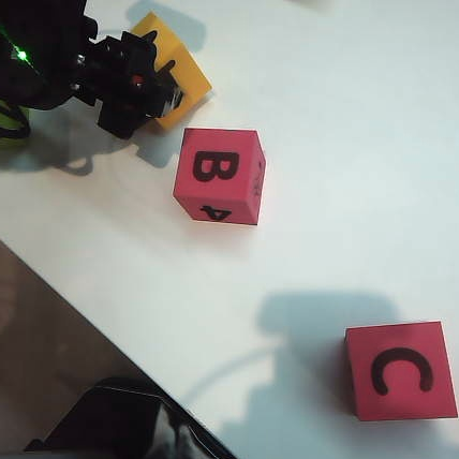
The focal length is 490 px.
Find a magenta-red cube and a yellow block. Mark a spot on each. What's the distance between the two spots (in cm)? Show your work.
Magenta-red cube: at (220, 174), depth ~ 32.1 cm
Yellow block: at (187, 74), depth ~ 36.5 cm
Gap across the image ~ 8.5 cm
Depth gap = 36.5 - 32.1 = 4.4 cm
Straight-line distance = sqrt(gap across the image**2 + depth gap**2) = sqrt(8.5**2 + 4.4**2) = 9.6 cm
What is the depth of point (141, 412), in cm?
97.7
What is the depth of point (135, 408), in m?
0.98
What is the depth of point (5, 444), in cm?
114.4
